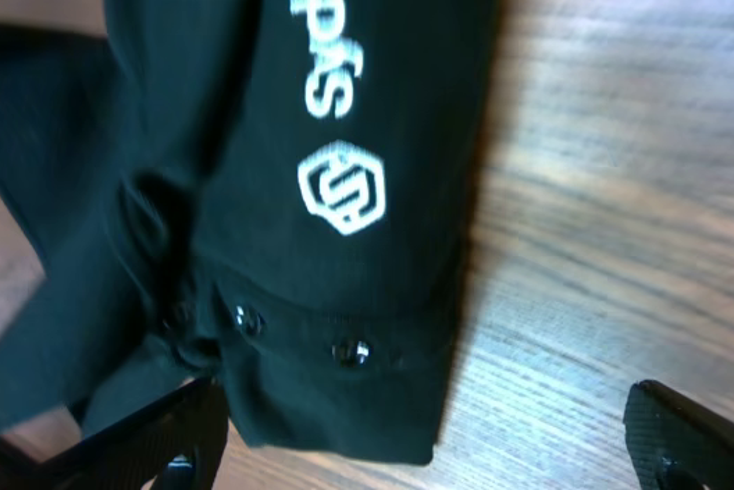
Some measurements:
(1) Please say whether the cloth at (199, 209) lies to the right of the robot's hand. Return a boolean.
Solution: False
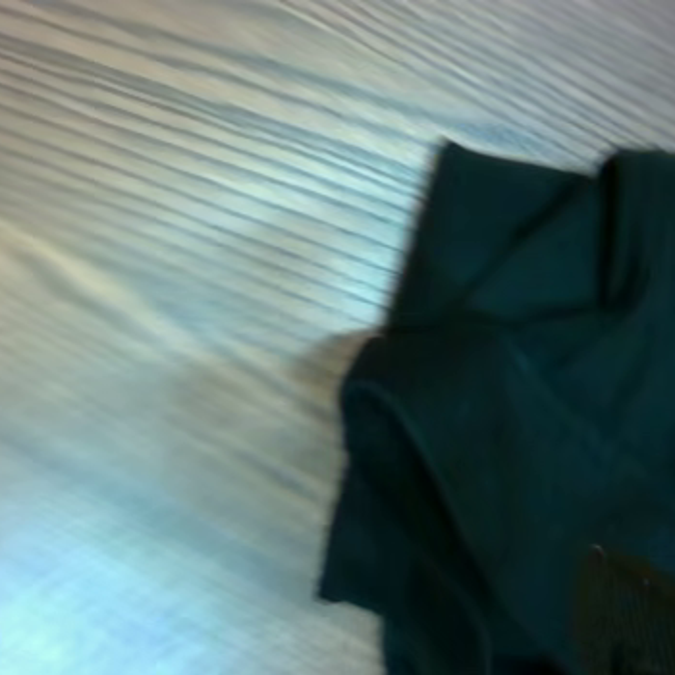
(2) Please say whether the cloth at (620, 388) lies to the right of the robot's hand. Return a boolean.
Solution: True
